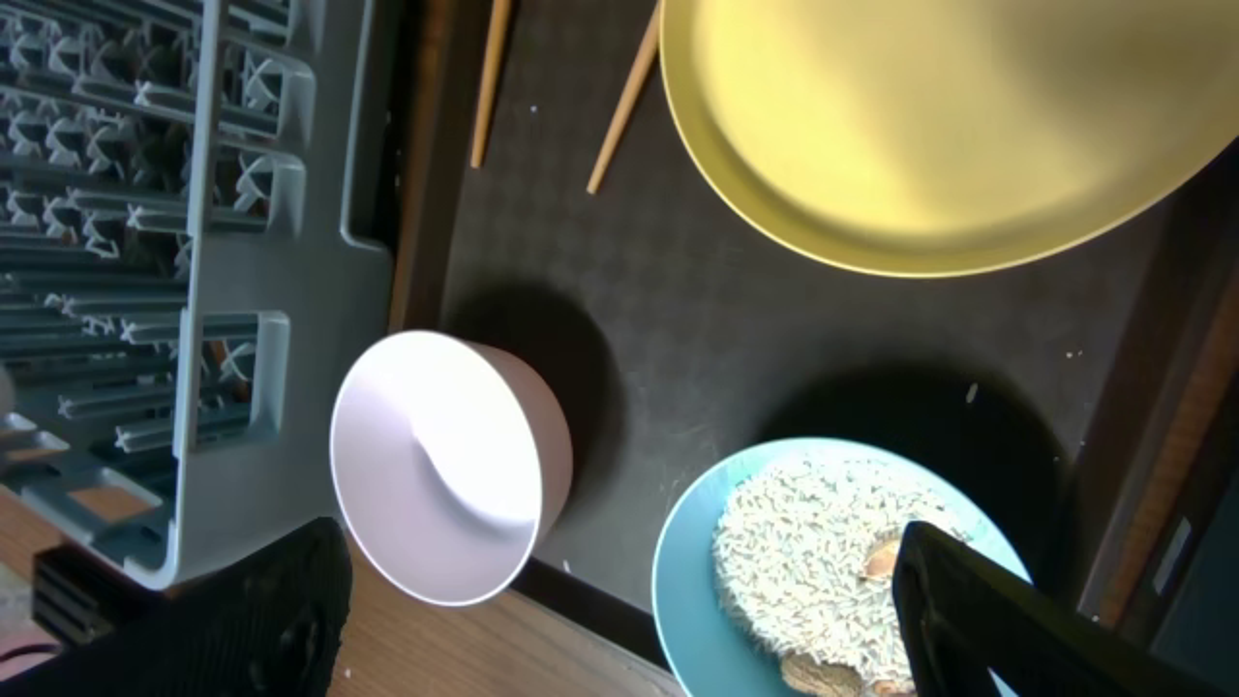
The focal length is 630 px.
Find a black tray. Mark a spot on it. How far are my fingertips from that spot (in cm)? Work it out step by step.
Where the fingertips would meet: pixel (612, 576), depth ≈ 9.5 cm
Black tray: pixel (711, 347), depth ≈ 25.7 cm
Ahead = object depth - fingertip depth = 25.7 - 9.5 = 16.2 cm
Right of the fingertips ≈ 4.0 cm
Down from the fingertips ≈ -3.4 cm
Distance = √(ahead² + right² + down²) = √(16.2² + 4.0² + (-3.4)²) = 17.0 cm
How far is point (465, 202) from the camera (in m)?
0.307
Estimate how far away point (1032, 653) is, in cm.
6.5
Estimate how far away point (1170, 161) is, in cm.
17.6
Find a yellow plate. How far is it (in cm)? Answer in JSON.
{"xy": [932, 136], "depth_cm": 21.2}
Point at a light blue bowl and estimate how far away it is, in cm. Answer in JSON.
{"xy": [721, 665], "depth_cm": 23.3}
